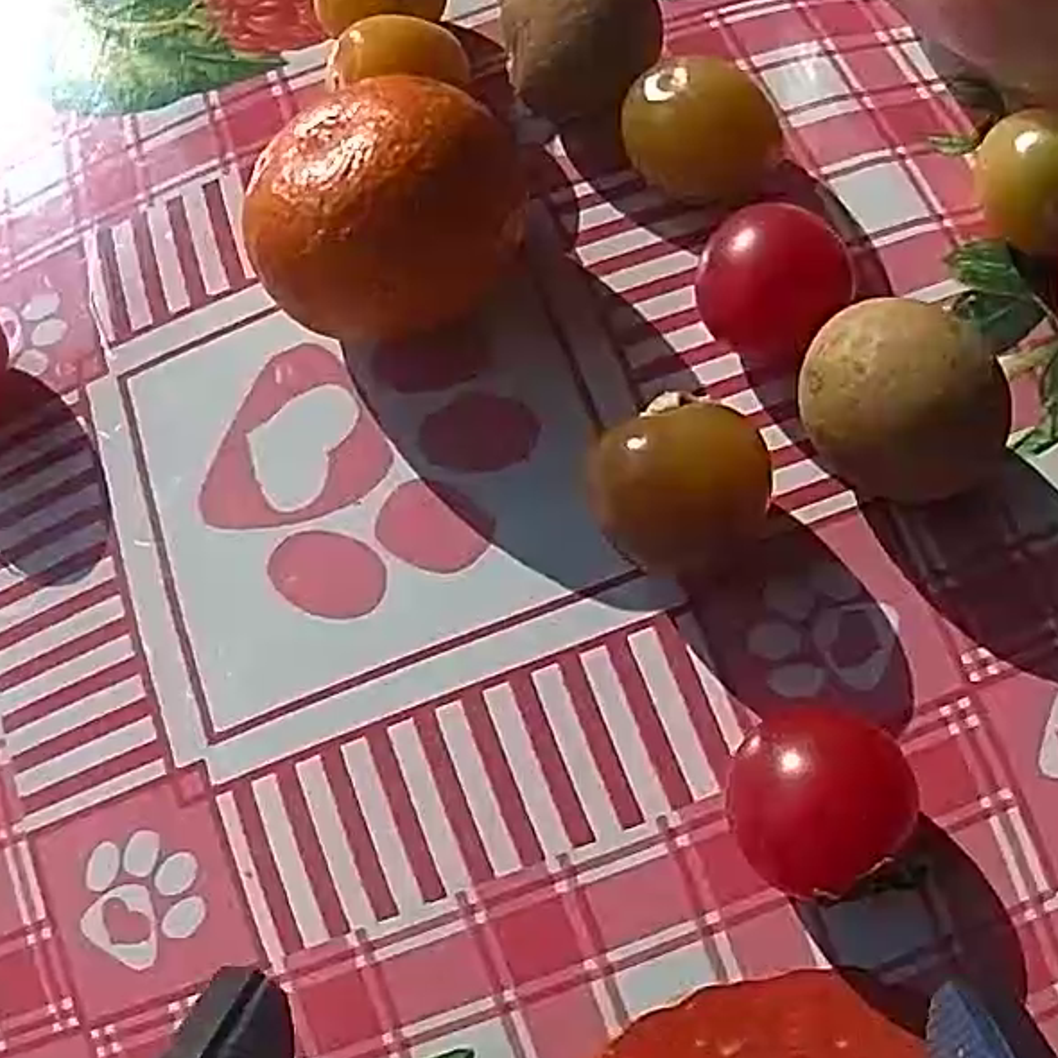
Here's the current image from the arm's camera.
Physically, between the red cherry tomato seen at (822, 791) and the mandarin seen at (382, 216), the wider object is the mandarin.
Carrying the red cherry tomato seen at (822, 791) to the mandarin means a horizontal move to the left in the frame.
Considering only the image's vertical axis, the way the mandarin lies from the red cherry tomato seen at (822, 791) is up.
